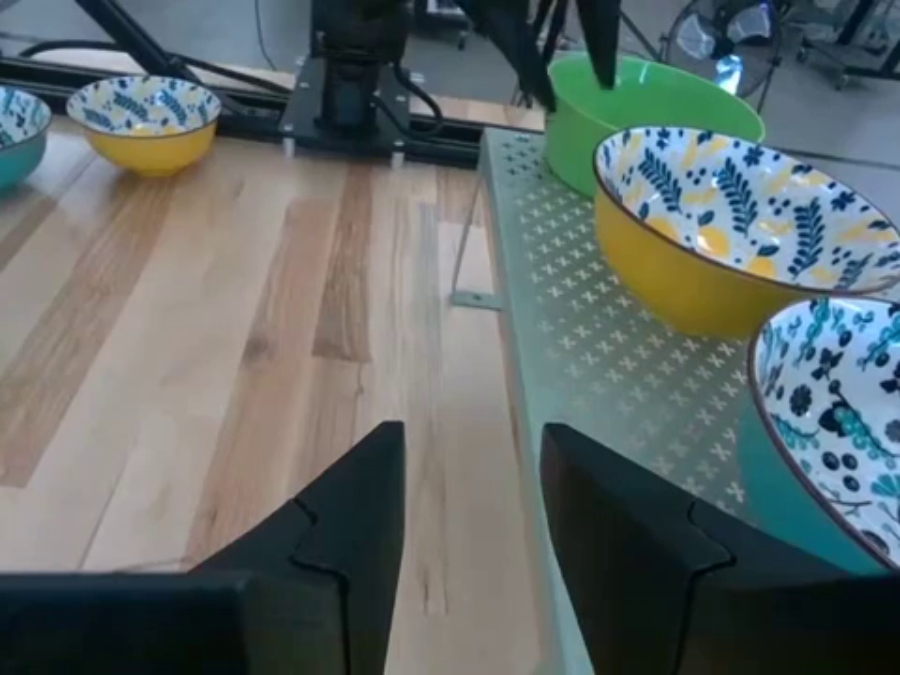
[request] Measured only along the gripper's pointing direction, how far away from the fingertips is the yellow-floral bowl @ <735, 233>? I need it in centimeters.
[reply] 18.8 cm from the fingertips.
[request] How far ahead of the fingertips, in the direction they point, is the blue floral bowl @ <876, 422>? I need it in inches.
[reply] Approximately 3.2 in.
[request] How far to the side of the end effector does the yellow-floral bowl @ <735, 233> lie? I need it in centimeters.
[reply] 13.7 cm to the right.
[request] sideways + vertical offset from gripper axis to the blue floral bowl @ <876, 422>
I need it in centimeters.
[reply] It's 13.9 cm to the right and 3.8 cm down in the gripper's frame.
